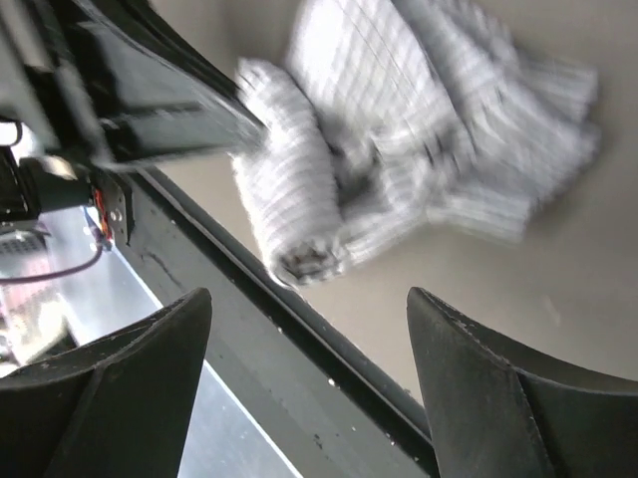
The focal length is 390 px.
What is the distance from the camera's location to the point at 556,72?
0.410 ft

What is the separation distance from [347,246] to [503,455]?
11.2cm

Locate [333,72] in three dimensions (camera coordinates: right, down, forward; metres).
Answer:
(0.006, -0.070, 0.159)

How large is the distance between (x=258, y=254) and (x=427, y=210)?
0.498 feet

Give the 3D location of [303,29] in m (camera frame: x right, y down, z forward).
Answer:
(-0.007, -0.091, 0.166)

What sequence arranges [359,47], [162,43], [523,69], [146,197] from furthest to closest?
[146,197] > [162,43] > [359,47] > [523,69]

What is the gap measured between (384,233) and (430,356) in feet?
0.20

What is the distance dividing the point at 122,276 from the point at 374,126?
44.1cm

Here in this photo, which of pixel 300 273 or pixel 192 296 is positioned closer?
pixel 192 296

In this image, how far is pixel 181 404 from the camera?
11.4 centimetres

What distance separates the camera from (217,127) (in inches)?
7.44

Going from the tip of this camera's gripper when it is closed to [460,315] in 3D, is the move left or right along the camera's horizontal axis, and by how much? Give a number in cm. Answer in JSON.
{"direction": "right", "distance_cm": 4.5}

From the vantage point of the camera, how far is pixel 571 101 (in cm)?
12.3

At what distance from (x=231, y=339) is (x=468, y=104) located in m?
0.27

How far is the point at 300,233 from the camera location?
162 millimetres

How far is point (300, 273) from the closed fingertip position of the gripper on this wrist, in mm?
38

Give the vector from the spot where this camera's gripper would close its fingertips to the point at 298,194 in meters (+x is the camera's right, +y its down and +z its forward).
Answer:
(-0.005, -0.040, 0.015)

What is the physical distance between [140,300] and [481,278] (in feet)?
1.40

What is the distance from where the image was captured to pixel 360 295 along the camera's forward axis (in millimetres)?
218

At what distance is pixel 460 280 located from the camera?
172 mm

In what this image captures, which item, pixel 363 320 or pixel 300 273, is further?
pixel 363 320

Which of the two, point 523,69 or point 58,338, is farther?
point 58,338

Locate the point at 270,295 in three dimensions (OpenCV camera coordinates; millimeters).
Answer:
(-36, 39, 290)

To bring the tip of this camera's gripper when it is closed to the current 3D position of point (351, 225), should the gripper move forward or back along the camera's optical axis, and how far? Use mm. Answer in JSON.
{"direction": "forward", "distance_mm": 20}

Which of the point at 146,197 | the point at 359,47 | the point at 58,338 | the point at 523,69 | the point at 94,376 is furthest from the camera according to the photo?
the point at 58,338

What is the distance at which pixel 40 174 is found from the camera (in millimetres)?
399

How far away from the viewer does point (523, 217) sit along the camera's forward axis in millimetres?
139
